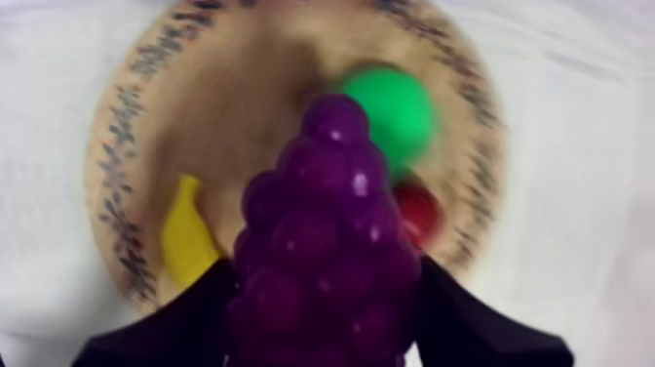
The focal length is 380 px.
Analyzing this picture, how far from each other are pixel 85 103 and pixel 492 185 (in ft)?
1.006

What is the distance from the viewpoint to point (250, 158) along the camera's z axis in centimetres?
24.0

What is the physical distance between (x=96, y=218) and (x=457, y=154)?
26.1cm

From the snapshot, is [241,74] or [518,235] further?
[518,235]

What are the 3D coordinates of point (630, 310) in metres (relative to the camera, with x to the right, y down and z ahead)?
(0.424, 0.183, 0.408)

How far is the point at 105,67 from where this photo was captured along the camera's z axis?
203 millimetres

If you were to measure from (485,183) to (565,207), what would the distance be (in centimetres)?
11.5

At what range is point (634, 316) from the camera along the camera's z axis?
1.347ft

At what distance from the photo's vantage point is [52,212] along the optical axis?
0.702 ft

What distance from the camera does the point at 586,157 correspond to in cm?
31.5

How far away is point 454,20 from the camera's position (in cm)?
25.1

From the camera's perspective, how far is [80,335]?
237 millimetres

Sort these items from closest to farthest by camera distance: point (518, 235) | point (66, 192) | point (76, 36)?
point (76, 36), point (66, 192), point (518, 235)

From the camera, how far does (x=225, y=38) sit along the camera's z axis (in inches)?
8.47

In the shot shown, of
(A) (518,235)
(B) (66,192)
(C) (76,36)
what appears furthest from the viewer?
(A) (518,235)

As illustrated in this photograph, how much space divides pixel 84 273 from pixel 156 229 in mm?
77

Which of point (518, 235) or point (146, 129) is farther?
point (518, 235)

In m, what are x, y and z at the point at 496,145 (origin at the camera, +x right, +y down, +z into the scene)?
(0.125, -0.031, 0.279)

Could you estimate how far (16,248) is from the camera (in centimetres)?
21.0

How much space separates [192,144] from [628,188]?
1.466 feet

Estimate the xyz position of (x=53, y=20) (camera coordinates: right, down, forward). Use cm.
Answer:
(-19.0, -11.0, 18.3)

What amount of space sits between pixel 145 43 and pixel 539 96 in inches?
11.89
